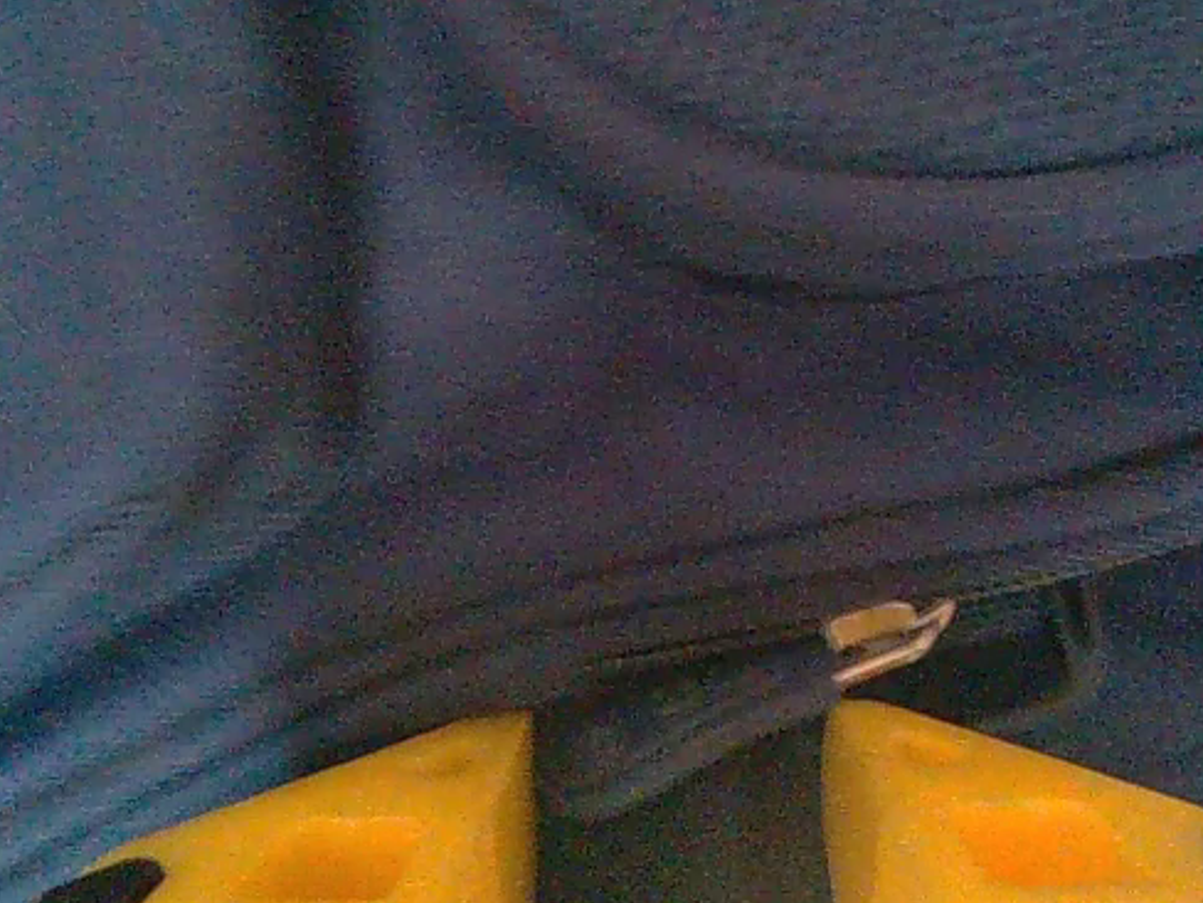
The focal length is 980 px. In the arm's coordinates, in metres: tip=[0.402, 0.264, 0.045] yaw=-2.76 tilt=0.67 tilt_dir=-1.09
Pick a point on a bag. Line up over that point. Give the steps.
Bag: pixel (479, 257)
Going straight down, the gripper lands at: (683, 762)
Offset right in the picture ≈ -0.015 m
Offset up in the picture ≈ 0.044 m
Picture right, in the arm's axes = (cos(yaw), sin(yaw)) = (cos(-2.76), sin(-2.76)) = (-0.928, -0.372)
Picture up, in the arm's axes = (-sin(yaw), cos(yaw)) = (0.372, -0.928)
Move = offset right × picture right + offset up × picture up = -0.015 × (-0.928, -0.372) + 0.044 × (0.372, -0.928) = (0.030, -0.035) m
New position = tip + move = (0.402, 0.264) + (0.030, -0.035) = (0.432, 0.229) m
Distance to move = √(0.030² + (-0.035)²) = 0.046 m
Lined up before the move (within 0.02 m)? 0.046 ≥ 0.02, so no
